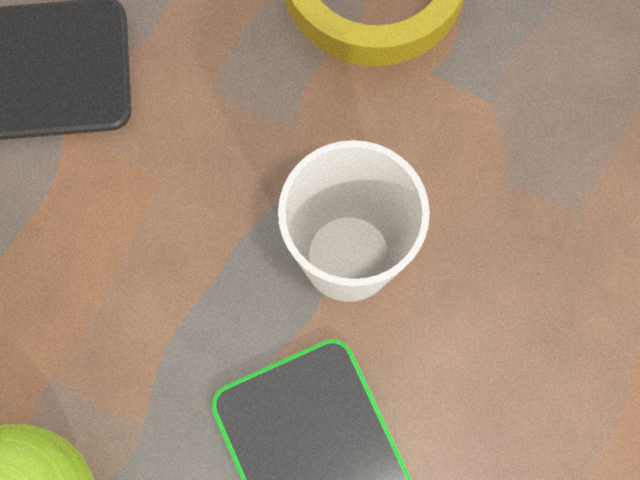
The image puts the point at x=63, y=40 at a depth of 59.6 cm.
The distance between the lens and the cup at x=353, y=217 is 57.6 cm.
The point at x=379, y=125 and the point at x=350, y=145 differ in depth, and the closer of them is the point at x=350, y=145.
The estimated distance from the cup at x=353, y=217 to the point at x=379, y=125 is 5.4 cm.
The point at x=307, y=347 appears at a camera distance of 56.3 cm.
